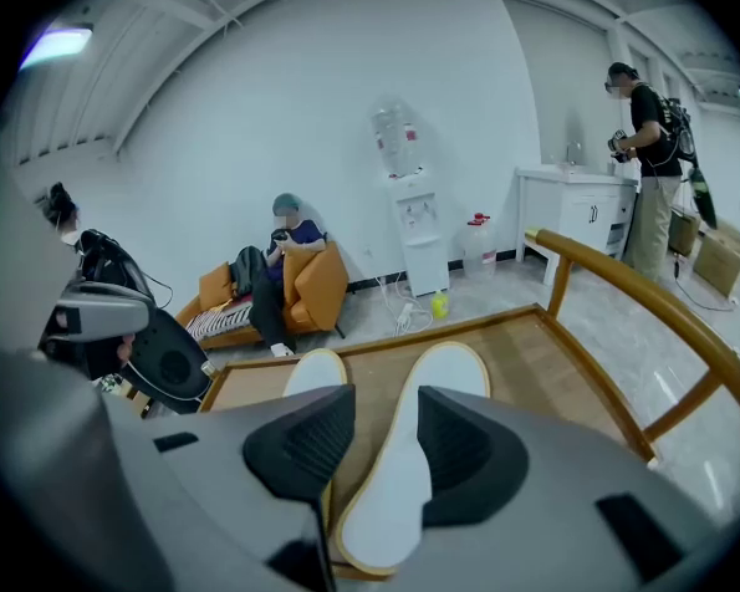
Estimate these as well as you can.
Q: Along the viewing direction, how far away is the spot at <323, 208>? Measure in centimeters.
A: approximately 134.8 cm
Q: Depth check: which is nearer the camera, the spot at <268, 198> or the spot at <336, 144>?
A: the spot at <336, 144>
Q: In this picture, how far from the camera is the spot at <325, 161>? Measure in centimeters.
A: approximately 114.6 cm
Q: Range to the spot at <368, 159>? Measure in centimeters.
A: approximately 112.6 cm
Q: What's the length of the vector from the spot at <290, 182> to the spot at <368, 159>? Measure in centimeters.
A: approximately 61.1 cm
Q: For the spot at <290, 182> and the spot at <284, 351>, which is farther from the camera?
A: the spot at <290, 182>
